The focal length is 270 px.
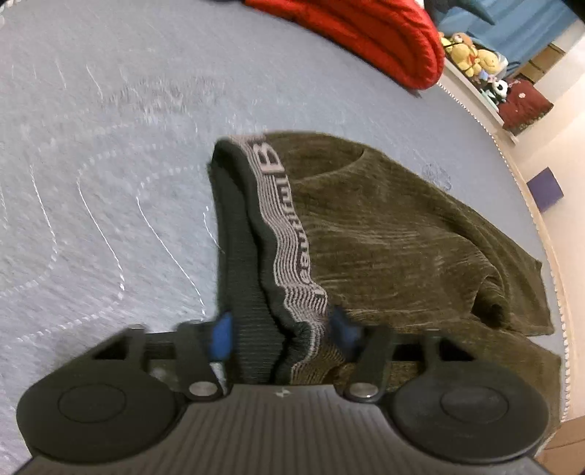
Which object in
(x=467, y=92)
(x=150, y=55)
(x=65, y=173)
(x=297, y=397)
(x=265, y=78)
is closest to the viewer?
(x=297, y=397)

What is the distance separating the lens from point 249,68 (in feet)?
1.01

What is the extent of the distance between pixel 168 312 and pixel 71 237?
0.08 meters

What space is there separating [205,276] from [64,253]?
9.7 cm

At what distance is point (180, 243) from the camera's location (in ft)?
0.57

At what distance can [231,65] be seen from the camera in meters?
0.29

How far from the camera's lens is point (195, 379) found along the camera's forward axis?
6.2 centimetres

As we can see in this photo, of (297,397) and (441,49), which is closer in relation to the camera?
(297,397)

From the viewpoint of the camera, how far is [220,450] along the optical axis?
1.57 inches

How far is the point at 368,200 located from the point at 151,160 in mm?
181

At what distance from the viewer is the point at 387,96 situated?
1.675 ft

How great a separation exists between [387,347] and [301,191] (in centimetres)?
13.8

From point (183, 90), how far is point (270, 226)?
0.20m

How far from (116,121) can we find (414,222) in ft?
0.96

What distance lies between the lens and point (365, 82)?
48.9 centimetres

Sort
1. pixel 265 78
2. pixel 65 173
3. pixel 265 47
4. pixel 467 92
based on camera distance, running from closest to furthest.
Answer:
pixel 65 173 < pixel 265 78 < pixel 265 47 < pixel 467 92

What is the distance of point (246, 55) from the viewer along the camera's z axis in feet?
1.06

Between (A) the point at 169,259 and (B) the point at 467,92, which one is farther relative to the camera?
(B) the point at 467,92

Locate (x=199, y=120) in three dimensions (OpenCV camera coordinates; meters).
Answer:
(-0.081, -0.116, 0.226)

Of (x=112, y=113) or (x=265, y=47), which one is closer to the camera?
(x=112, y=113)

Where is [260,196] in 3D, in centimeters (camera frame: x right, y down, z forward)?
(-1.6, -2.9, 16.3)

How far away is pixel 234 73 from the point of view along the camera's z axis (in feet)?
0.94

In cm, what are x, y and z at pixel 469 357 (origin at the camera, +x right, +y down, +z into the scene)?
(5.9, 3.6, 6.8)
